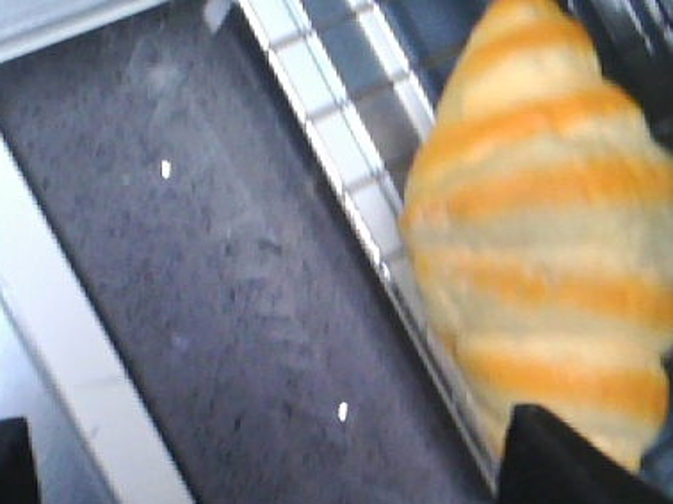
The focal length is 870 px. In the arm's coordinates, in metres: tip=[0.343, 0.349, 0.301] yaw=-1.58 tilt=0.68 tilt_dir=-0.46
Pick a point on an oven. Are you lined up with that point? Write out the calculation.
Oven: pixel (129, 127)
Going straight down, the gripper lands at: (115, 468)
Error right in the picture ≈ 0.008 m
Error up in the picture ≈ 0.115 m
Picture right, in the arm's axes = (cos(yaw), sin(yaw)) = (cos(-1.58), sin(-1.58)) = (-0.009, -1.000)
Picture up, in the arm's axes = (-sin(yaw), cos(yaw)) = (1.000, -0.009)
Move = error right * picture right + error up * picture up = 0.008 * (-0.009, -1.000) + 0.115 * (1.000, -0.009) = (0.115, -0.009) m
Target = tip + move = (0.343, 0.349) + (0.115, -0.009) = (0.458, 0.340) m
Distance to move = sqrt(0.115^2 + (-0.009)^2) = 0.115 m
Lined up (within 0.02 m)? 0.115 >= 0.02, so no
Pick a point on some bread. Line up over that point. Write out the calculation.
Bread: pixel (549, 216)
Going straight down, the gripper lands at: (115, 468)
Error right in the picture ≈ 0.093 m
Error up in the picture ≈ 0.058 m
Picture right, in the arm's axes = (cos(yaw), sin(yaw)) = (cos(-1.58), sin(-1.58)) = (-0.009, -1.000)
Picture up, in the arm's axes = (-sin(yaw), cos(yaw)) = (1.000, -0.009)
Move = error right * picture right + error up * picture up = 0.093 * (-0.009, -1.000) + 0.058 * (1.000, -0.009) = (0.057, -0.094) m
Target = tip + move = (0.343, 0.349) + (0.057, -0.094) = (0.400, 0.255) m
Distance to move = sqrt(0.057^2 + (-0.094)^2) = 0.110 m
Lined up before moving (within 0.02 m)? 0.110 >= 0.02, so no
